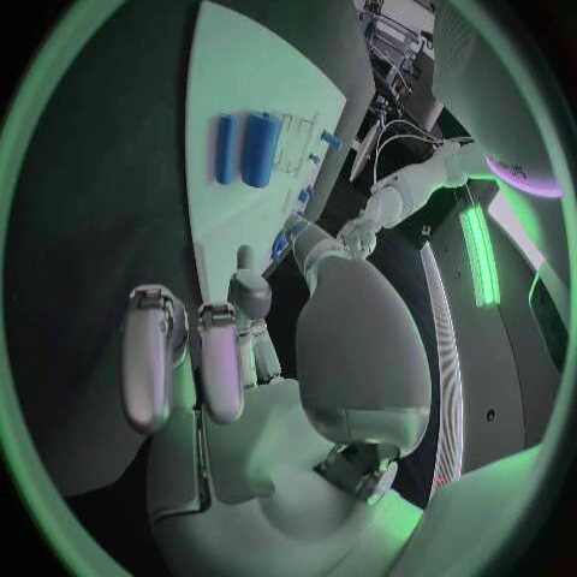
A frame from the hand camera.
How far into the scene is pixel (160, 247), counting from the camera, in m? 0.120
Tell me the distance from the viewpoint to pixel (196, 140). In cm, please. 9.4
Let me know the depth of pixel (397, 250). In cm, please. 226.8
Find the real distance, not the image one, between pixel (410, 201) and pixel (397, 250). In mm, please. 2474
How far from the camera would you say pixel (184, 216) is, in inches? 5.1
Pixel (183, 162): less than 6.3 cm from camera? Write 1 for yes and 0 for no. 0
